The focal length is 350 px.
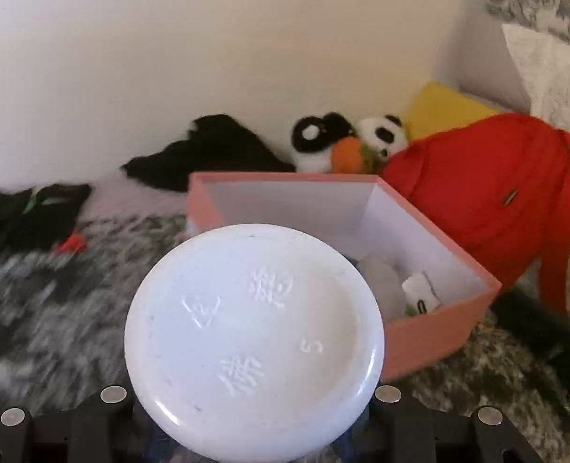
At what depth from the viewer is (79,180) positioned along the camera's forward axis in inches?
26.56

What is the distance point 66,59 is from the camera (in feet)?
1.745

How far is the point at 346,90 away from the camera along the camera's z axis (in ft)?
2.534

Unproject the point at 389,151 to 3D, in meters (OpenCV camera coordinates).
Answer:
(0.222, -0.167, 0.708)

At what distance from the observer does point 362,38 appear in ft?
2.323

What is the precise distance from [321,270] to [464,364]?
46.3 cm

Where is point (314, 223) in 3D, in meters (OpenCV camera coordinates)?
(0.049, -0.013, 0.584)

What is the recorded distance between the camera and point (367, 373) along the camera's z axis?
0.066 m

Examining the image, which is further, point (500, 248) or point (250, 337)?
point (500, 248)

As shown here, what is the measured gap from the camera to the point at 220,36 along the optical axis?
62.1 centimetres

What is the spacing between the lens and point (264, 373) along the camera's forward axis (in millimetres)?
65

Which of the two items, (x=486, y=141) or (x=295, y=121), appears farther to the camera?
(x=295, y=121)

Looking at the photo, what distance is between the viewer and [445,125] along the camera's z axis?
2.365 feet

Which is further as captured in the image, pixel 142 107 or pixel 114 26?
pixel 142 107

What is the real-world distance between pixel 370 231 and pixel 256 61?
1.356 ft

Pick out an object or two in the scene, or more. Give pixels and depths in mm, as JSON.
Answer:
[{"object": "yellow cushion", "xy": [443, 109], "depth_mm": 739}]

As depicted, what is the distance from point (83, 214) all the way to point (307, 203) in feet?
1.226

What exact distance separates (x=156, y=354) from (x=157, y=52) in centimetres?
68.8
